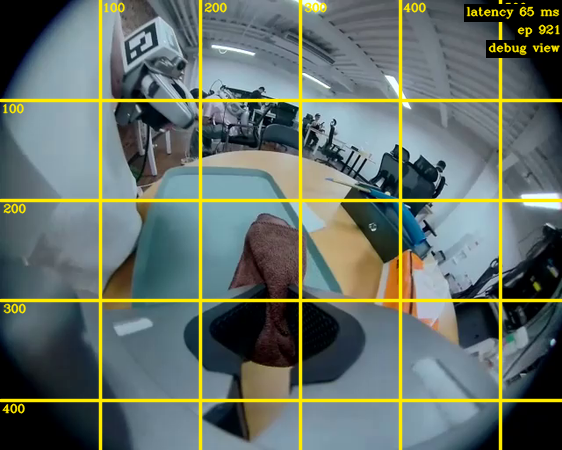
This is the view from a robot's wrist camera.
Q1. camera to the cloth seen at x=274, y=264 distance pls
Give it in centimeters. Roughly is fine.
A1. Approx. 12 centimeters

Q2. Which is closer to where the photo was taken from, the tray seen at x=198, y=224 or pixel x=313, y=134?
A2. The tray seen at x=198, y=224

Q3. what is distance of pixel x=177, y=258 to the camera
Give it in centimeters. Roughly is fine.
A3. Approx. 14 centimeters

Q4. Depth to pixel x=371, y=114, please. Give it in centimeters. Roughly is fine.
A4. Approx. 269 centimeters

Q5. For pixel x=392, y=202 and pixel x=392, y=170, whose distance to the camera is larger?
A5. Pixel x=392, y=170

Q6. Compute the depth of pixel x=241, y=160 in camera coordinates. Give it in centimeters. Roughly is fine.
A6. Approx. 37 centimeters

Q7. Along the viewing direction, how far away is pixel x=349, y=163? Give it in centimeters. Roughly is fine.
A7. Approx. 356 centimeters

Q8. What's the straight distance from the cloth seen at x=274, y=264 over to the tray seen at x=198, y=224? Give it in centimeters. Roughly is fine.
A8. Approx. 14 centimeters

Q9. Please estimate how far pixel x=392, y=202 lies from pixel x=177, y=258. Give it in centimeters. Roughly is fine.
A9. Approx. 43 centimeters

